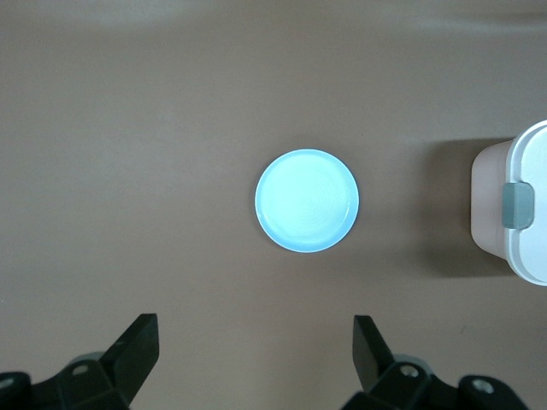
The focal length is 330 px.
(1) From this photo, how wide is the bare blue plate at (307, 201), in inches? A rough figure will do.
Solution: I'd put it at 7 in.
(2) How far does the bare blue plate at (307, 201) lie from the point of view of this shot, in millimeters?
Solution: 608 mm, roughly.
